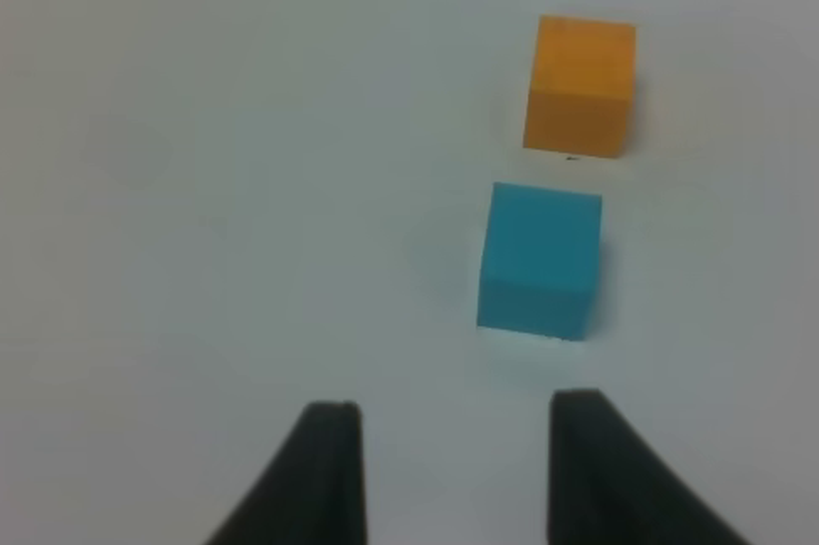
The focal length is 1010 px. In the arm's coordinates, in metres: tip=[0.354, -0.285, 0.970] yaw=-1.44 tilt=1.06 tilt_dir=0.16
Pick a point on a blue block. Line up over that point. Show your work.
Blue block: pixel (542, 259)
Spot straight below the gripper: below the image
Error right in the image ≈ 0.034 m
Error up in the image ≈ 0.152 m
Image right, in the arm's axes = (cos(yaw), sin(yaw)) = (cos(-1.44), sin(-1.44)) = (0.130, -0.991)
Image up, in the arm's axes = (-sin(yaw), cos(yaw)) = (0.991, 0.130)
Move = error right × image right + error up × image up = 0.034 × (0.130, -0.991) + 0.152 × (0.991, 0.130) = (0.155, -0.014) m
Goal = tip + move = (0.354, -0.285) + (0.155, -0.014) = (0.509, -0.299) m
Distance to move = √(0.155² + (-0.014)²) = 0.156 m
Lined up already (within 0.02 m)? 0.156 ≥ 0.02, so no
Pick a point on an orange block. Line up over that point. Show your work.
Orange block: pixel (581, 84)
Spot straight below the gripper: below the image
Error right in the image ≈ 0.056 m
Error up in the image ≈ 0.233 m
Image right, in the arm's axes = (cos(yaw), sin(yaw)) = (cos(-1.44), sin(-1.44)) = (0.130, -0.991)
Image up, in the arm's axes = (-sin(yaw), cos(yaw)) = (0.991, 0.130)
Move = error right × image right + error up × image up = 0.056 × (0.130, -0.991) + 0.233 × (0.991, 0.130) = (0.238, -0.025) m
Goal = tip + move = (0.354, -0.285) + (0.238, -0.025) = (0.592, -0.310) m
Distance to move = √(0.238² + (-0.025)²) = 0.239 m
Lined up already (within 0.02 m)? 0.239 ≥ 0.02, so no
